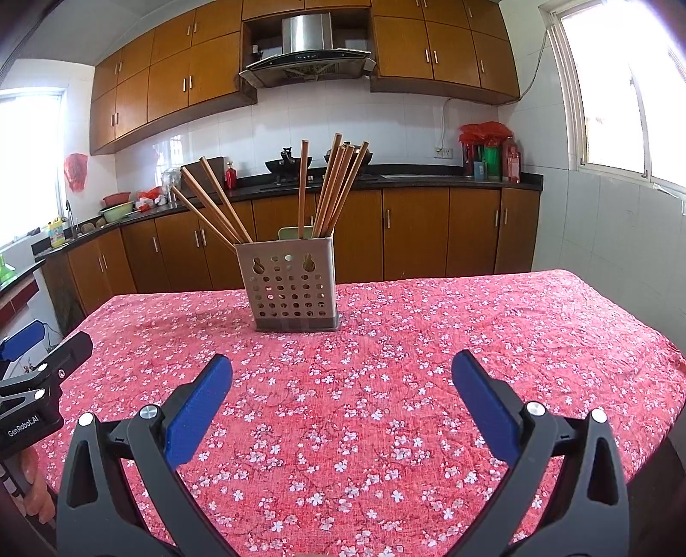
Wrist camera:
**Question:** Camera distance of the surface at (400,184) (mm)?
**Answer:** 1447

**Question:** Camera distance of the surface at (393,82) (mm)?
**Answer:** 1458

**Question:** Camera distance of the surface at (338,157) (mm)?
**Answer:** 266

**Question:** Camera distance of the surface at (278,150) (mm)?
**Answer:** 1869

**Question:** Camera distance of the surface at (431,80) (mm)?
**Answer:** 1349

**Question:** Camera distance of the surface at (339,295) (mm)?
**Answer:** 497

